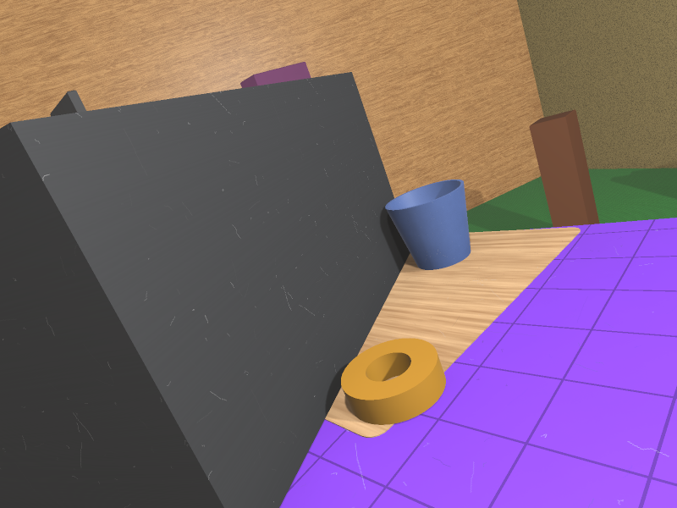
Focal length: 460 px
What's the z-distance of the cup at column 433, row 223 from the camera? Round it. Answer: 45 centimetres
What's the z-distance of the spot at column 421, row 228 from the camera? Round it. Answer: 46 centimetres
What's the z-distance of the spot at column 71, row 144 from the camera? Round it. Answer: 18 centimetres
What's the z-distance of the spot at column 116, row 494 from the camera? Round it. Answer: 24 centimetres
What's the z-distance of the spot at column 363, row 146 from the camera? Round it. Answer: 49 centimetres
What's the z-distance of the spot at column 209, row 95 from the camera? Round it. Answer: 27 centimetres
